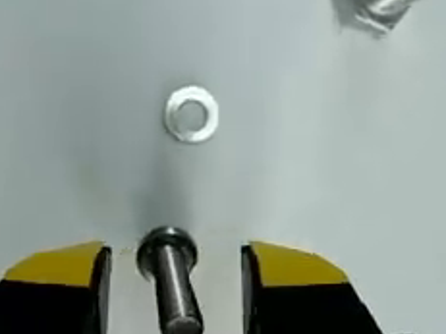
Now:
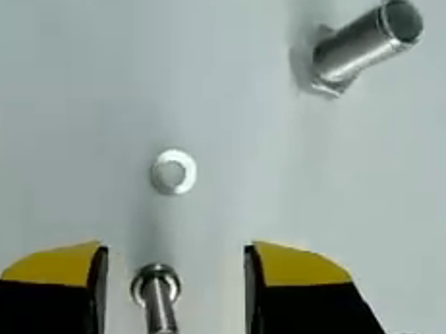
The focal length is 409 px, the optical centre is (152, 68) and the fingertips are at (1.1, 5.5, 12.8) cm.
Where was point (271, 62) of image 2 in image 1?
out of view
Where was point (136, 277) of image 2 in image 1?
[143, 243]
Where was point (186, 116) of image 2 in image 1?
[203, 58]
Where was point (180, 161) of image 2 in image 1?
[201, 100]
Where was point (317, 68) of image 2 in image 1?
out of view
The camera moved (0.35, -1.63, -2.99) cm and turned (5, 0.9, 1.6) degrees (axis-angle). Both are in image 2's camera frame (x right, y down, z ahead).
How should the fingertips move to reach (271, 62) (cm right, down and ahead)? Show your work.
Same point in image 1: out of view, so can't triangulate
Depth by eye ≈ 18.6 cm
Right of the camera ≈ 5.6 cm
Down from the camera ≈ -0.3 cm
Offset = (right, down, depth) − fingertips = (5.6, -0.3, 18.6) − (1.1, 5.5, 12.8) = (4.5, -5.8, 5.8) cm
Would the fingertips close on that exact spot? no
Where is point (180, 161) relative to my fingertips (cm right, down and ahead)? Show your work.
Same point in image 1: (201, 100)
Lens distortion: small
Without the rotation = (201, 100) rotated by (-5, -0.9, -1.6) degrees = (196, 135)
Parallax in y = 135 − 161 = -26 px
Pixels from centre = 135 − 68 = 67 px
Depth = (focal length × move down − pixels from centre × move ahead) ÷ parallax = (409 × (-1.63) − 67 × (-2.99)) ÷ (-26) = (-666.67 − (-200.33)) ÷ (-26) = -466.34 ÷ (-26) = 17.9 cm
Right of the camera = (x − centre x) × depth ÷ focal length = (180 − 152) × 17.9 ÷ 409 = 1.2 cm
Down from the camera = (y − centre y) × depth ÷ focal length = (161 − 68) × 17.9 ÷ 409 = 4.1 cm
Offset = (right, down, depth) − fingertips = (1.2, 4.1, 17.9) − (1.1, 5.5, 12.8) = (0.1, -1.4, 5.1) cm
Would the fingertips close on that exact spot? no
